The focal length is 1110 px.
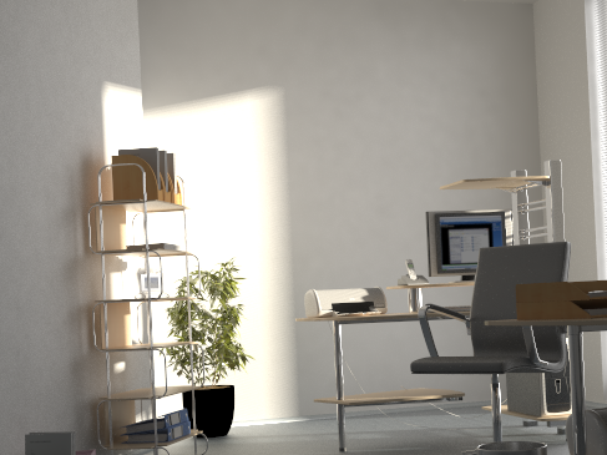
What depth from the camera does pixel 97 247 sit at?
19.2 ft

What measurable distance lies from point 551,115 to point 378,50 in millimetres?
1356

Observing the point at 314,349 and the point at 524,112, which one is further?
the point at 524,112

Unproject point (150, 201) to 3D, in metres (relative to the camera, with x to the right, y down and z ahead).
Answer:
(-0.77, -0.13, 5.72)

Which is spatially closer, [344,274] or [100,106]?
[100,106]

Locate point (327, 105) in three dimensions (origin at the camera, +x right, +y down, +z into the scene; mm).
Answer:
(173, -860, 7892)

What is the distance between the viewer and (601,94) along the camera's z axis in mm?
7451

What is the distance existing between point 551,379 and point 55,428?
257cm

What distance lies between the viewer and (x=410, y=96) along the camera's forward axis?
8048 mm

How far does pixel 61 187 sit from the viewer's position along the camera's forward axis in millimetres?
5650

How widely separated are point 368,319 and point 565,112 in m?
2.75

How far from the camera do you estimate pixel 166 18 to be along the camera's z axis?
7678 millimetres

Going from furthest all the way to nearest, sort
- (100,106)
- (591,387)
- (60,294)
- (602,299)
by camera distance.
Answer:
(591,387) > (100,106) > (60,294) > (602,299)

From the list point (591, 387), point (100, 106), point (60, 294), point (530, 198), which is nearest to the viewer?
point (60, 294)

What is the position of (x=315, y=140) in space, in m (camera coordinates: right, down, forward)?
(0.09, -0.61, 7.85)

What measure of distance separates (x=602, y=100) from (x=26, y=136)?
3.98m

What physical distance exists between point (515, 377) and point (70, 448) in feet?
8.49

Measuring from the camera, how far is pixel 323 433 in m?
6.85

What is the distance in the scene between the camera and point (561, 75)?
25.9ft

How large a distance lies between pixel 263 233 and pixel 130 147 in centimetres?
146

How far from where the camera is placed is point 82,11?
19.9 feet

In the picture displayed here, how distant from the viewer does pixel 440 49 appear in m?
8.12

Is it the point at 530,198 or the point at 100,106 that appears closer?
the point at 100,106
